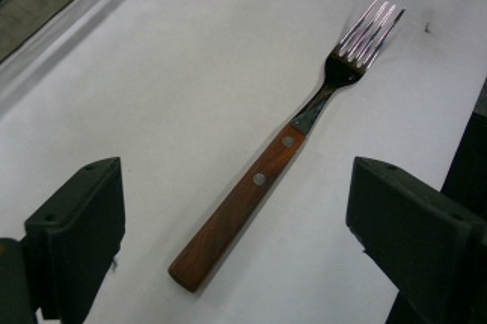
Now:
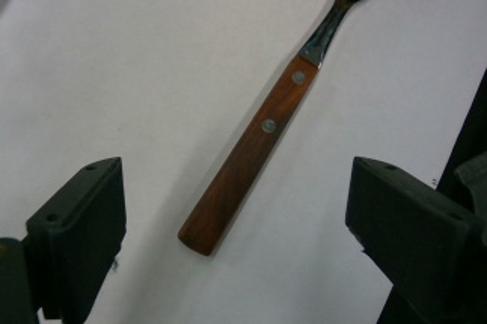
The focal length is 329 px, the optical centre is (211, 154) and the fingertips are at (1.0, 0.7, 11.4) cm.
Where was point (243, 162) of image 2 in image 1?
[234, 208]
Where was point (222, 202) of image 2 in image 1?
[212, 242]
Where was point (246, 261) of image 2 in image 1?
[230, 304]
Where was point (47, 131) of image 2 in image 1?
[67, 166]
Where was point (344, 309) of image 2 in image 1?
out of view
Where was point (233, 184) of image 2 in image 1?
[223, 226]
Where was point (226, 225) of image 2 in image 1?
[215, 263]
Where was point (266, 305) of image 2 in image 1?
out of view
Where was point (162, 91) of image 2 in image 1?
[170, 142]
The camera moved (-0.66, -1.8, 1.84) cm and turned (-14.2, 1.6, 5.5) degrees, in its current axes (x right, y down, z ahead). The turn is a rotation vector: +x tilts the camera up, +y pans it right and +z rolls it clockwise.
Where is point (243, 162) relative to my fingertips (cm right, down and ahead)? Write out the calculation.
In image 1: (234, 208)
Lens distortion: small
Without the rotation = (234, 208) rotated by (14.2, -1.6, -5.5) degrees = (226, 124)
Parallax in y = 124 - 162 = -38 px
Pixels from centre = 124 - 154 = -30 px
Depth = (focal length * move down - pixels from centre * move ahead) / parallax = (329 * (-1.8) - (-30) * 1.84) / (-38) = (-592.2 - (-55.2)) / (-38) = -537 / (-38) = 14.1 cm
Right of the camera = (x - centre x) * depth / focal length = (243 - 211) * 14.1 / 329 = 1.4 cm
Down from the camera = (y - centre y) * depth / focal length = (162 - 154) * 14.1 / 329 = 0.3 cm
From the fingertips = (right, down, depth) - fingertips = (1.4, 0.3, 14.1) - (1.0, 0.7, 11.4) = (0.4, -0.4, 2.7) cm
Between the fingers? no
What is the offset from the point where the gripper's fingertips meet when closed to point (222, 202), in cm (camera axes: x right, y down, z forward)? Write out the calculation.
In image 1: (212, 242)
Lens distortion: small
Without the rotation = (212, 242) rotated by (14.2, -1.6, -5.5) degrees = (207, 159)
Parallax in y = 159 - 202 = -43 px
Pixels from centre = 159 - 154 = 5 px
Depth = (focal length * move down - pixels from centre * move ahead) / parallax = (329 * (-1.8) - 5 * 1.84) / (-43) = (-592.2 - 9.2) / (-43) = -601.4 / (-43) = 14.0 cm
Right of the camera = (x - centre x) * depth / focal length = (222 - 211) * 14.0 / 329 = 0.5 cm
Down from the camera = (y - centre y) * depth / focal length = (202 - 154) * 14.0 / 329 = 2.0 cm
From the fingertips = (right, down, depth) - fingertips = (0.5, 2.0, 14.0) - (1.0, 0.7, 11.4) = (-0.5, 1.3, 2.6) cm
Between the fingers? no
